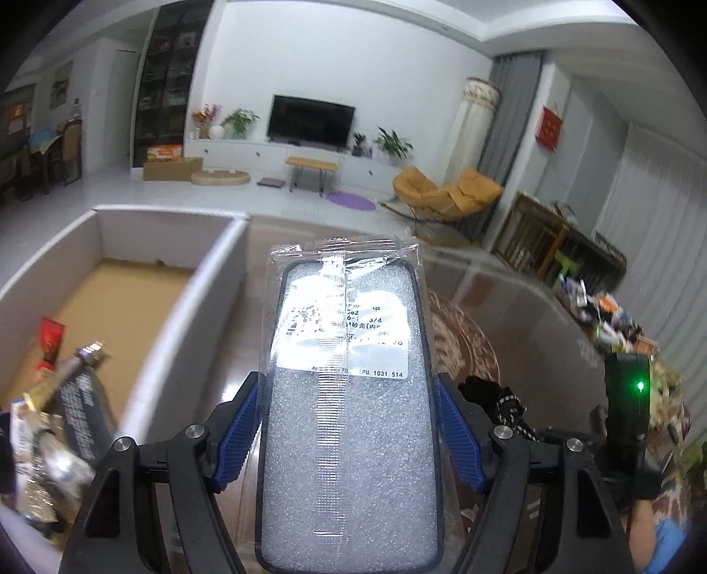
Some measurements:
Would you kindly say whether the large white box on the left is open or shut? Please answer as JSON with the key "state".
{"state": "open"}
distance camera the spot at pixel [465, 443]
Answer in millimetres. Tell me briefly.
It's about 73 mm away.
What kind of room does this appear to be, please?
A living room.
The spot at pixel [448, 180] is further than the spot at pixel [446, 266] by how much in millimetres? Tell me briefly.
That's about 1794 mm.
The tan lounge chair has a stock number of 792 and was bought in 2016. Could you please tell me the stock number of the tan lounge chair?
The stock number of the tan lounge chair is 792.
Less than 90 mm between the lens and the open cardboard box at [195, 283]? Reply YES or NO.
NO.
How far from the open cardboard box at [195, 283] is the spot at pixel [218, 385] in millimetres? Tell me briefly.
Roughly 107 mm in a straight line.
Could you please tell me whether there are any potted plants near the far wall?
Yes, there are.
